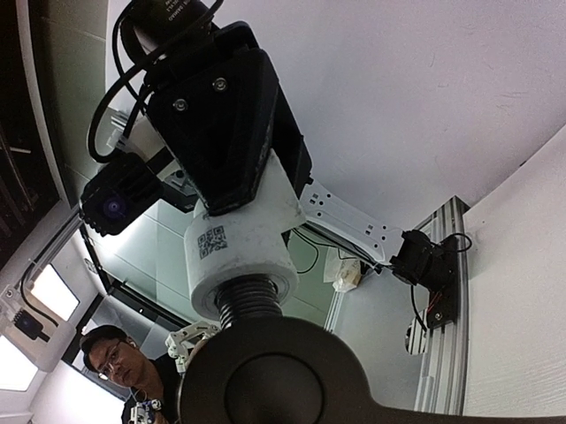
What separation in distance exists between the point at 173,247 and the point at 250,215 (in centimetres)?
210.0

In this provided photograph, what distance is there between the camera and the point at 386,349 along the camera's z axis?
60.4 cm

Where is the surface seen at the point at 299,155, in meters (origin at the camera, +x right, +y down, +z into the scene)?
(0.012, -0.031, 0.163)

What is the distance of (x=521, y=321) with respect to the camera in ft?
1.047

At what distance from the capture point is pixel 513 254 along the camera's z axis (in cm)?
39.8

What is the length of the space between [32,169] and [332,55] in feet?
7.790

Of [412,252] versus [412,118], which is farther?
[412,118]

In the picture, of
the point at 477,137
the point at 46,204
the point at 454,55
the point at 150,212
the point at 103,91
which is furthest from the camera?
the point at 46,204

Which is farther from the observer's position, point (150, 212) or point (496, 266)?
point (150, 212)

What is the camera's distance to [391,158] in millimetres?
608

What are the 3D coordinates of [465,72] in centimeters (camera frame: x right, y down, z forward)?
(32.8, -24.2, 42.0)

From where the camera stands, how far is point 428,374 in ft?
1.409

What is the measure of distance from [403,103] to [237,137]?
1.667 ft

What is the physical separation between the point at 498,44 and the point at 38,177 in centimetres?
273.8

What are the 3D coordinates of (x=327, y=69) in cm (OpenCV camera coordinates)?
(9.5, -26.7, 52.1)

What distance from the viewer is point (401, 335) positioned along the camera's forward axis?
1.900 feet

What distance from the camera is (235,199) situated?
0.097 meters

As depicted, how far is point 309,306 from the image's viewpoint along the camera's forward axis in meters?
2.000

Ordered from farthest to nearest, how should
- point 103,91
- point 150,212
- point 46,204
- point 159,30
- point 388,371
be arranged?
point 46,204 > point 150,212 > point 103,91 > point 388,371 > point 159,30

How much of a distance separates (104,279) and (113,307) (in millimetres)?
505

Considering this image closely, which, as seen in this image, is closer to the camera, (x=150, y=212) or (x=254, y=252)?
(x=254, y=252)

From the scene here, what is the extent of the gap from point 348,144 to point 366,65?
0.592 feet

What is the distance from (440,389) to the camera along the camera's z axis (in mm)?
381
